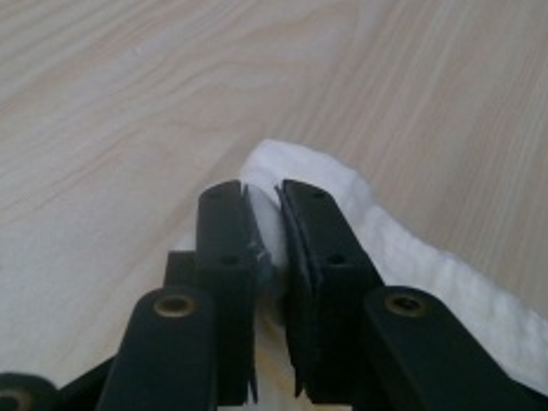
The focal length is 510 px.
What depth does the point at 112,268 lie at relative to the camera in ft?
0.420

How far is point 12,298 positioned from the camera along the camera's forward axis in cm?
11.4

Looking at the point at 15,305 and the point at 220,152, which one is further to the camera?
the point at 220,152

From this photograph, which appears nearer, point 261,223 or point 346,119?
point 261,223

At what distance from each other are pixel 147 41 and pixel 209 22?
2.8 centimetres

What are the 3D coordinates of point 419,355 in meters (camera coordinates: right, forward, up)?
(0.017, 0.062, -0.017)

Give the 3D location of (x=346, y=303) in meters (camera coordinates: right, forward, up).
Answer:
(0.010, 0.077, -0.014)

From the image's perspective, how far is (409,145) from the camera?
0.665 feet

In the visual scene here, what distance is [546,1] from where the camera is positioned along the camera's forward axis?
0.324 meters

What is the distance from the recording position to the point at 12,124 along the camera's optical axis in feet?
0.437

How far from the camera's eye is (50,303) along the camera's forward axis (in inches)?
4.61

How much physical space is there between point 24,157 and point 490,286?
143 millimetres

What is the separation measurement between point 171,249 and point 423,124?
0.406 ft

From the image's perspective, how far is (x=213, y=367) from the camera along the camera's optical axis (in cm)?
6.0

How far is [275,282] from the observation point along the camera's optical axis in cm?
9.1

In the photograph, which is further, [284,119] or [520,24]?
[520,24]

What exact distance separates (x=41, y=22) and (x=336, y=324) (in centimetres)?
13.5
